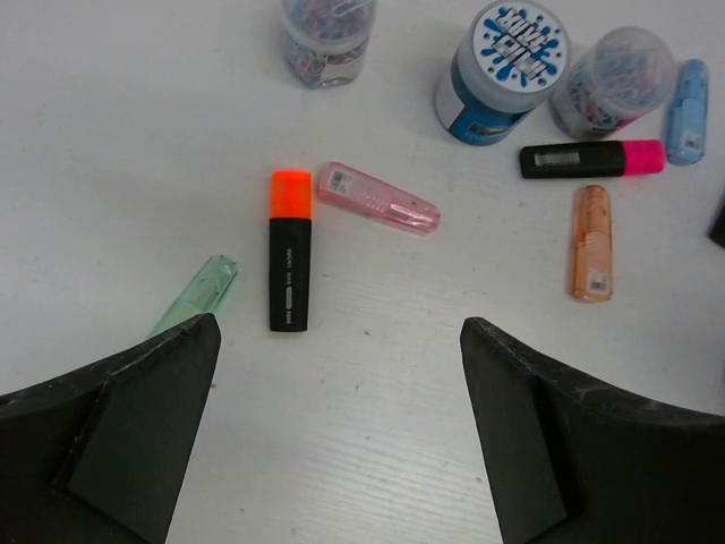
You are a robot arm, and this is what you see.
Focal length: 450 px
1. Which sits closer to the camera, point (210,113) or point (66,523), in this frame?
point (66,523)
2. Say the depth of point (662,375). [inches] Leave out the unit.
12.5
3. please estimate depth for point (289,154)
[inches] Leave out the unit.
12.1
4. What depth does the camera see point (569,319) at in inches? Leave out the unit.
12.4
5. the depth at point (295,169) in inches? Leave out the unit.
12.1
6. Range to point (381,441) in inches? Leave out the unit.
11.4
